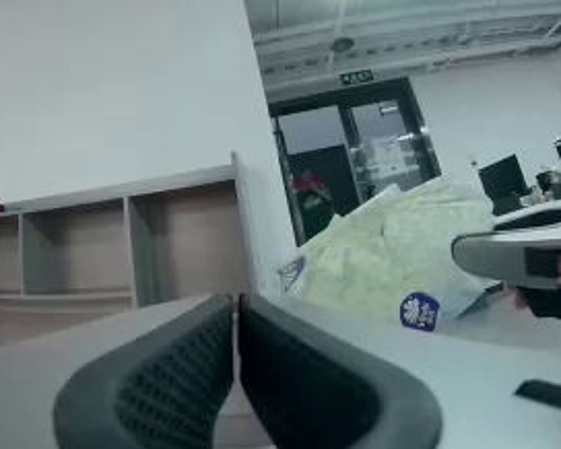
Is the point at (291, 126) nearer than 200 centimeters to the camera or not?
No
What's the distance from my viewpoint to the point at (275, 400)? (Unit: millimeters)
Around 100 millimeters
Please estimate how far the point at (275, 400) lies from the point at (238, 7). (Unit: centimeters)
Around 115 centimeters
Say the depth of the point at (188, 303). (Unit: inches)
Around 4 inches
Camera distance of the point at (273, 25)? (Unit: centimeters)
Around 267 centimeters
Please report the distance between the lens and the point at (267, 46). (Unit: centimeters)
Around 292 centimeters
